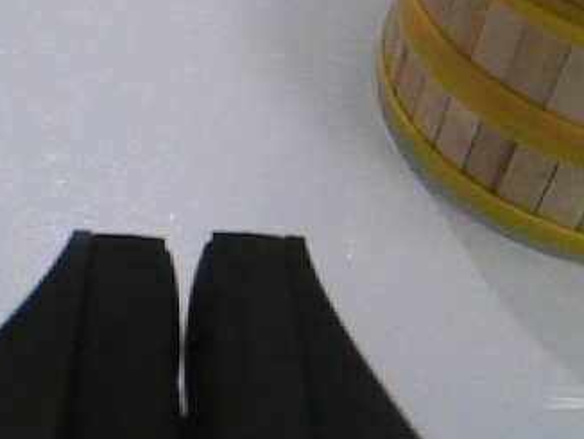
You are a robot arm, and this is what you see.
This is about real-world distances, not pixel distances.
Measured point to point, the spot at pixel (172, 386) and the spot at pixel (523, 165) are 32.7 centimeters apart.
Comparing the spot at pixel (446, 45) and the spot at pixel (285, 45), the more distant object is the spot at pixel (285, 45).
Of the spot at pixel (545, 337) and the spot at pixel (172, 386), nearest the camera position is the spot at pixel (172, 386).
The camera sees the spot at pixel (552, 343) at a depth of 39.2 centimeters.
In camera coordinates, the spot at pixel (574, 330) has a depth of 39.6 centimeters.
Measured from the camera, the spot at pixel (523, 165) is 39.2 centimeters away.
